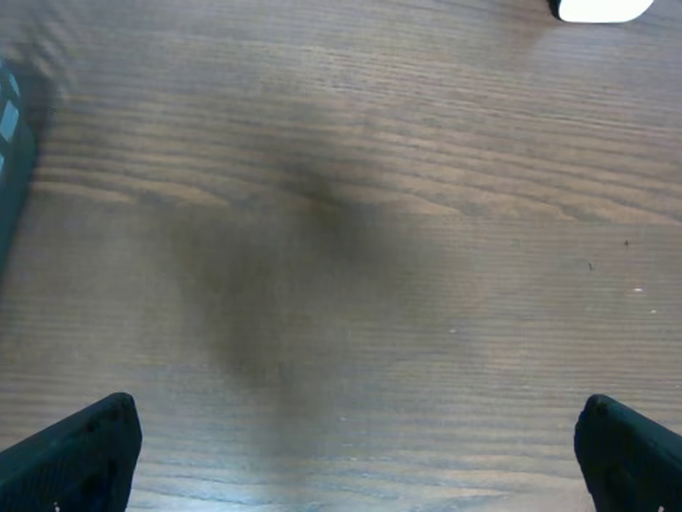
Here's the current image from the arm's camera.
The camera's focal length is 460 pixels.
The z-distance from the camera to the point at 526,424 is 285 mm.
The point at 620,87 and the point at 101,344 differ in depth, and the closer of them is the point at 101,344.
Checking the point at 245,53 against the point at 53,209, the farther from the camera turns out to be the point at 245,53.
